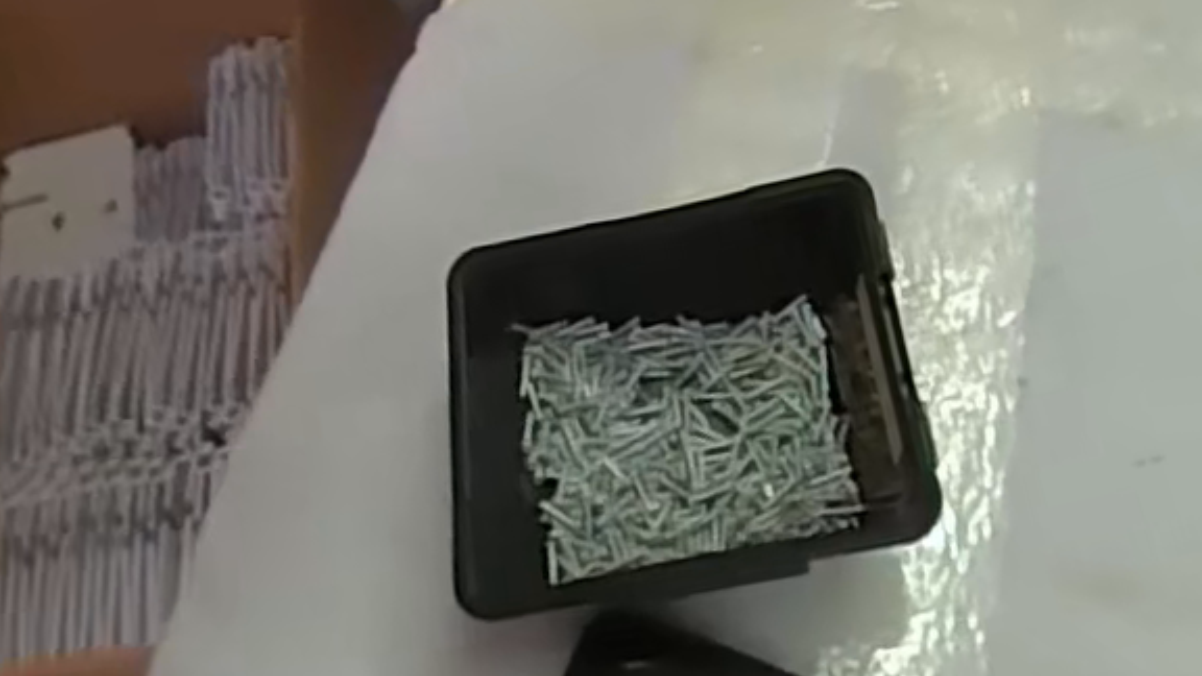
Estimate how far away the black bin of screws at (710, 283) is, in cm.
41.8
